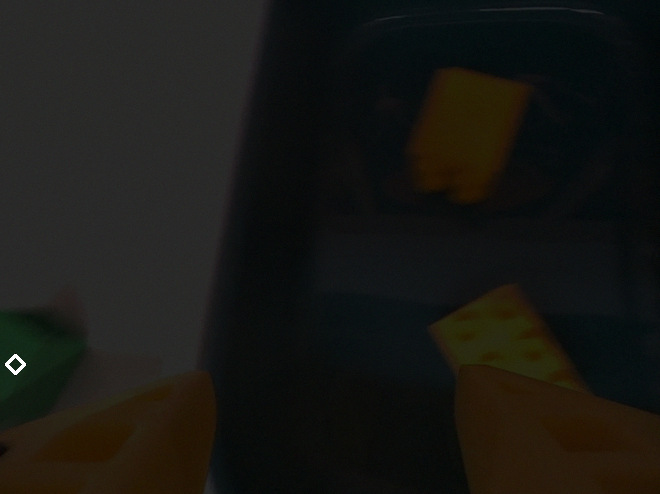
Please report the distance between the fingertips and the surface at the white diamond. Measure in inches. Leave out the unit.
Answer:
6
